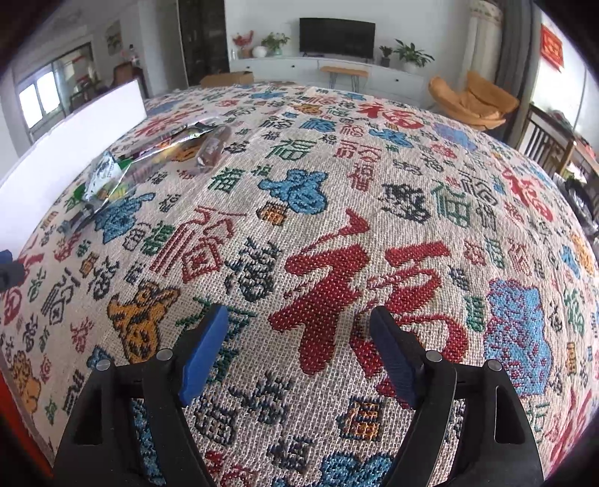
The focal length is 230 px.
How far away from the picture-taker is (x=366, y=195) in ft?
0.607

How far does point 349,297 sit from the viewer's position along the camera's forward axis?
128 millimetres

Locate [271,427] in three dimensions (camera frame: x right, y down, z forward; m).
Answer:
(-0.012, 0.084, 0.083)

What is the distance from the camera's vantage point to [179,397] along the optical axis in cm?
5.5

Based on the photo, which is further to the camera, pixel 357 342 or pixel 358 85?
pixel 358 85

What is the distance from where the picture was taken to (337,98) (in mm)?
369

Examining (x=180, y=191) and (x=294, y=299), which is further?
(x=180, y=191)

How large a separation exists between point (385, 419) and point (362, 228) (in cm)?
12.4

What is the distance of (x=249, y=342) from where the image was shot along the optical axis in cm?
11.1

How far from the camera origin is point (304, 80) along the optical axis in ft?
7.144

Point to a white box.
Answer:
(75, 139)

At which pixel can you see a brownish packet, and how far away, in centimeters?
(213, 150), 21.1 centimeters

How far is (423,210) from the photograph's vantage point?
6.89 inches

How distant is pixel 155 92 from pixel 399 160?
14.920 feet

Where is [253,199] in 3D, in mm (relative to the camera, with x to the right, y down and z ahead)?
(-34, -39, 179)

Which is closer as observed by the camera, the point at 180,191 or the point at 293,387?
the point at 293,387

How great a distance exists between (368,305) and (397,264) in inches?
1.47

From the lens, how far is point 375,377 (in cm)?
9.8

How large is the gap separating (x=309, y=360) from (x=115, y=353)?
11.7 centimetres
